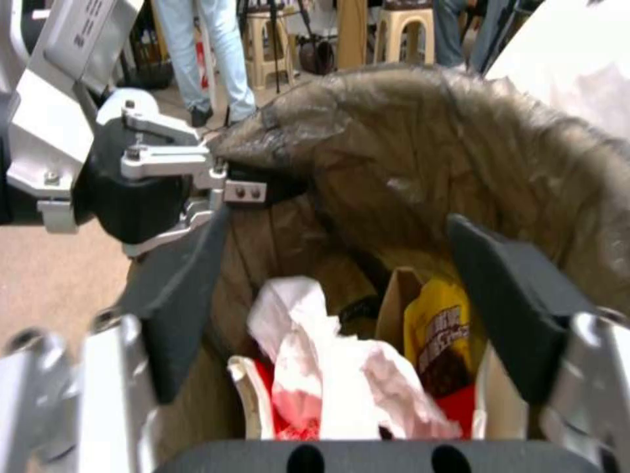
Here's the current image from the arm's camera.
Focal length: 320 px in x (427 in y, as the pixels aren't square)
Input: What distance separates pixel x=45, y=259 from the camera (cm)? No need to be exact. Just the number.
Output: 103
Input: What depth does the camera see pixel x=90, y=280 at (cm)? No need to be exact. Just the number.
Output: 94
Input: Please report the distance between the lens and pixel x=609, y=117. [cm] No need to be exact. Just the number.
Output: 47
Input: Depth check: is pixel x=508, y=70 in front of pixel x=233, y=106 from the camera's point of view? Return a boolean.
Output: True
